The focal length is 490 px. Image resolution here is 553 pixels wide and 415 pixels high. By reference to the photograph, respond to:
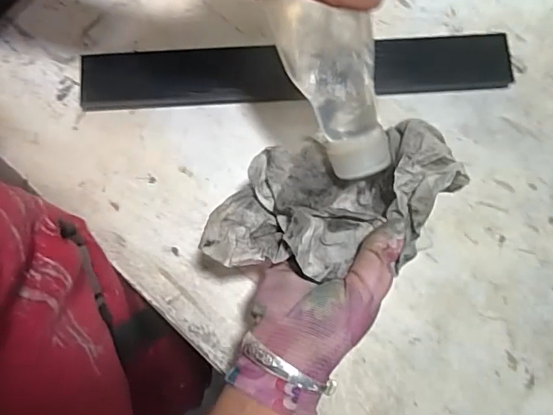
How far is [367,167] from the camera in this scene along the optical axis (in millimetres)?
327

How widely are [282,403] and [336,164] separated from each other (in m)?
0.156

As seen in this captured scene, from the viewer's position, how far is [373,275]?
12.00 inches

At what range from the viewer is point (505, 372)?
1.360 feet

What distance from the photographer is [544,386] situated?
41.3 centimetres

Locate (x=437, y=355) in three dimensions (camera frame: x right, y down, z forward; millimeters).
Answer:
(134, 123, 414)

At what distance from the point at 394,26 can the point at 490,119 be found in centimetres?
12.5

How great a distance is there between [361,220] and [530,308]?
0.196m

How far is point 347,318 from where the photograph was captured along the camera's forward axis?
297mm

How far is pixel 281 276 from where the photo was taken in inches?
13.42

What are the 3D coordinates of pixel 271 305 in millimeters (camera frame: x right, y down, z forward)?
(-4, 64, 320)

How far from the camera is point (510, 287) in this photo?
42.9 centimetres

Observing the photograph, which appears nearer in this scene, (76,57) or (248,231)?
(248,231)

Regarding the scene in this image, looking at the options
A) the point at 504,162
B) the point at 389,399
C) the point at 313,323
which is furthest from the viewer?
the point at 504,162

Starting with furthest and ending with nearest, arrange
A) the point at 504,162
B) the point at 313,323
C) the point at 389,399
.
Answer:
1. the point at 504,162
2. the point at 389,399
3. the point at 313,323

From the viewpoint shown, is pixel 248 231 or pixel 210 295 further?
pixel 210 295

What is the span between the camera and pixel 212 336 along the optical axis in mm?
410

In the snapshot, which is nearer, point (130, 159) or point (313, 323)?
point (313, 323)

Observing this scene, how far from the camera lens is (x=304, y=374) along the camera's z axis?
0.299m

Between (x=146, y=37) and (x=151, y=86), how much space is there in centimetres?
6.3

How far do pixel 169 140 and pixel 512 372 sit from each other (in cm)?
35.5

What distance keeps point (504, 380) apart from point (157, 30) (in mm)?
440

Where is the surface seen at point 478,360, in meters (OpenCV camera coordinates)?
(0.168, 0.127, 0.415)
